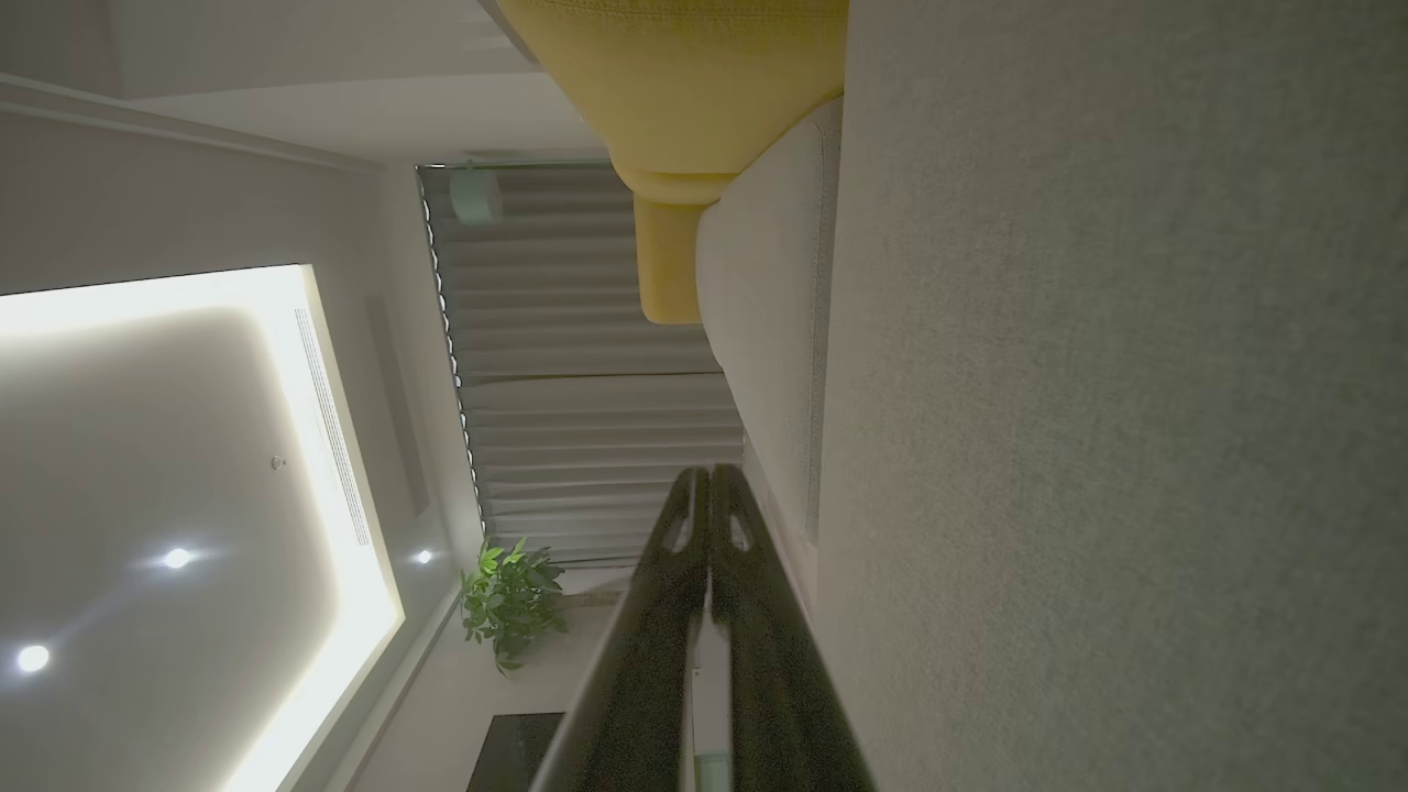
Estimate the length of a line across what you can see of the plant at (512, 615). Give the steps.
Physical size ≈ 76.2 cm
Edge pixels: (510, 549), (515, 669)
Size in pixels = √((515 - 510)² + (669 - 549)²) = 120 px
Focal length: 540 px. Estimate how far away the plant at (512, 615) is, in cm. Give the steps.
Depth = focal length · physical size / size in pixels = 540 · 76.2 / 120 = 342.9 cm
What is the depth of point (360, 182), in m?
3.235
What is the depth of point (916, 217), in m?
0.243
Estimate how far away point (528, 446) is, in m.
4.045
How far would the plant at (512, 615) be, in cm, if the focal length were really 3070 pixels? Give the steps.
Depth = focal length · physical size / size in pixels = 3070 · 76.2 / 120 = 1949.5 cm
